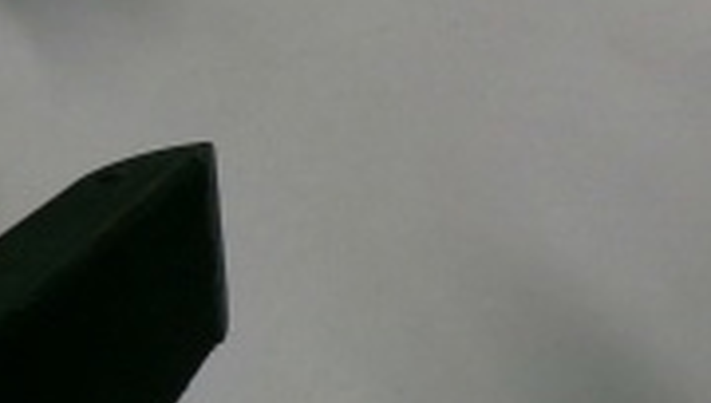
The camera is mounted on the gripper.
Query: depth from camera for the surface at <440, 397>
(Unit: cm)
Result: 17.3 cm.
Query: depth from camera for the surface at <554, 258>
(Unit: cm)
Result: 17.7 cm.
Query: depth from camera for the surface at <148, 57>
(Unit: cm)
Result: 28.3 cm.
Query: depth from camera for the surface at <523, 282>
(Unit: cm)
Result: 17.7 cm.
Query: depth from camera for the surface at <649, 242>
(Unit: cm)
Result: 16.8 cm.
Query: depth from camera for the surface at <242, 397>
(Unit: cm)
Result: 19.6 cm.
